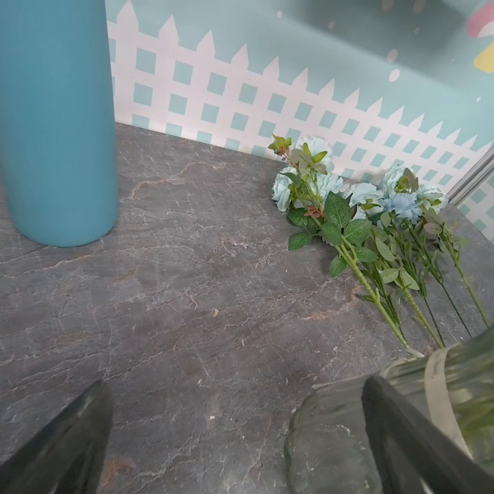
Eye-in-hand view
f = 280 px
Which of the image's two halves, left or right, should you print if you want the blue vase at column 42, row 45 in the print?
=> Left
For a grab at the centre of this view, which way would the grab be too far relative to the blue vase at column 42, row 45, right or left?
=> Right
